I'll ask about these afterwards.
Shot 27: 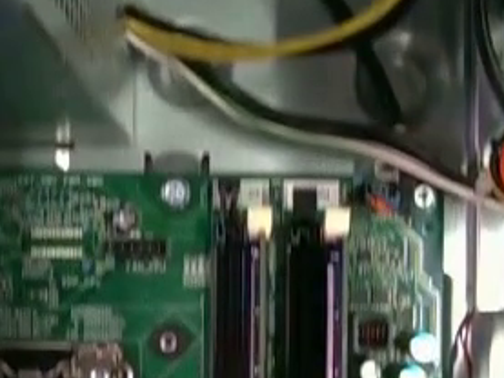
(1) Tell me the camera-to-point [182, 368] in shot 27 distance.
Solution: 20.6 cm
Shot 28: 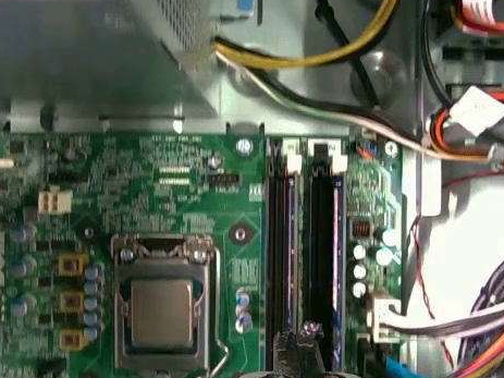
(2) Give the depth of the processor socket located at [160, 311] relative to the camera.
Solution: 21.1 cm
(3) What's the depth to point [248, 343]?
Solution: 21.6 cm
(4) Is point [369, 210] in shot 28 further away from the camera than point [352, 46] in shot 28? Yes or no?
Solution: Yes
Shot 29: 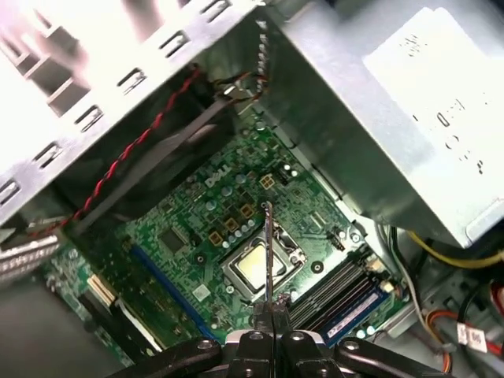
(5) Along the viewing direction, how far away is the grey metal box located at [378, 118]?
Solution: 13.8 cm
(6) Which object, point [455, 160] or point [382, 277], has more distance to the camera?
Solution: Point [382, 277]
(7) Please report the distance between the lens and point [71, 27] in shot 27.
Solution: 12.9 cm
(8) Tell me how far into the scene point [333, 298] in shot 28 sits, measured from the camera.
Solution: 19.7 cm
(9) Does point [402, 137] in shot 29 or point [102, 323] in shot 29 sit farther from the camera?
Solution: Point [102, 323] in shot 29
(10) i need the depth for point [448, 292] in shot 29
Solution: 29.0 cm
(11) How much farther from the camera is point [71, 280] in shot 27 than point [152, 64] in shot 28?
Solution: 8.8 cm
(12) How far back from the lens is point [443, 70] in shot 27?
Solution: 22.9 cm
